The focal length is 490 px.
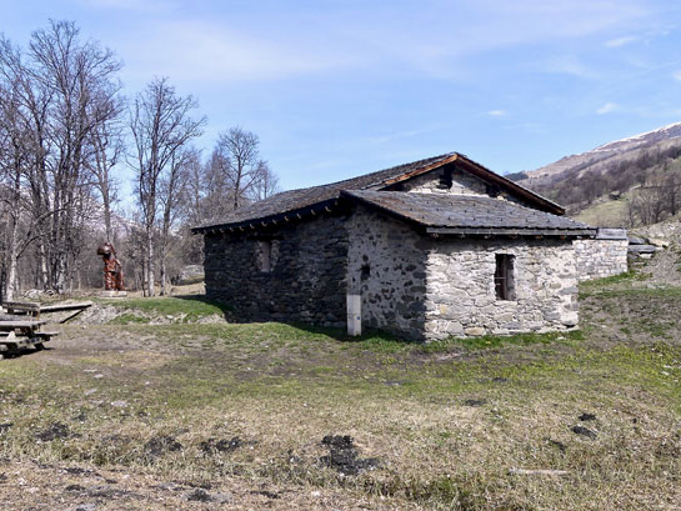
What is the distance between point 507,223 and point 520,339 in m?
2.54

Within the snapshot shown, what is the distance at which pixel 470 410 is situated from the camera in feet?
19.5

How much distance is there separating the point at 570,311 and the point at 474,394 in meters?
6.06

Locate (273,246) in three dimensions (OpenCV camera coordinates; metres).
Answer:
(-2.12, -0.27, 15.24)

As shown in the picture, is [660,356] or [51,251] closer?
[660,356]

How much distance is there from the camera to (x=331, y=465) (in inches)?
182

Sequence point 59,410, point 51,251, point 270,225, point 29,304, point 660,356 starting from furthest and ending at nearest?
1. point 51,251
2. point 270,225
3. point 29,304
4. point 660,356
5. point 59,410

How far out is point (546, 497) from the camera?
3.99 meters

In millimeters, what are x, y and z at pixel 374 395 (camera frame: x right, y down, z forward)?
(455, 1915, 6719)

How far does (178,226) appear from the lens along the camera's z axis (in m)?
40.6

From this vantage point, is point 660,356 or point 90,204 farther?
point 90,204

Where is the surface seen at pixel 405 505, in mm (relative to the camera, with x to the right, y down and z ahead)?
(522, 2024, 3988)

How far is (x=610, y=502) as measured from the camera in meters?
3.92

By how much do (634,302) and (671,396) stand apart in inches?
284

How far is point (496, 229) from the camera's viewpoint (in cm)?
1063

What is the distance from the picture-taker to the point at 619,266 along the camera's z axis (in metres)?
20.2

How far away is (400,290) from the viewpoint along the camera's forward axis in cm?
1095

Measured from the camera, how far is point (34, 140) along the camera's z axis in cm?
2158

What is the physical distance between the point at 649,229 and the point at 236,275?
18.2 metres

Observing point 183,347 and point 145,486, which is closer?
point 145,486

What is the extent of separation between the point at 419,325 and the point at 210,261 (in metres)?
9.80

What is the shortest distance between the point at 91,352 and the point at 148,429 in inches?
201

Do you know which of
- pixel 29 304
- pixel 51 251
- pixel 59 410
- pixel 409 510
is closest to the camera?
pixel 409 510
